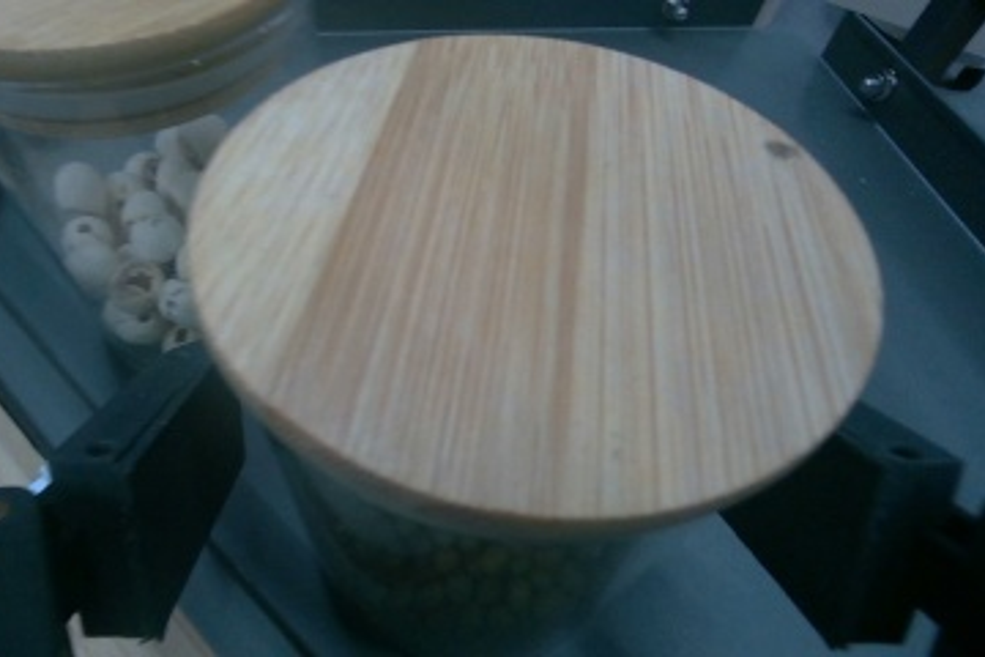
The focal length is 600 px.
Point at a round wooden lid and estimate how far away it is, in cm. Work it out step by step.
Pixel: (534, 269)
Edges: (191, 230), (879, 328)
Span in the image = sqrt((879 - 191)^2 + (328 - 230)^2) = 695 px
Real span ≈ 6.4 cm
Depth = focal length * real span / span in the image = 600 * 6.4 / 695 = 5.5 cm
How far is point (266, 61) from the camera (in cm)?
8.6
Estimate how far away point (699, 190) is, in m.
0.064
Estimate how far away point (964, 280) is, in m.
0.181
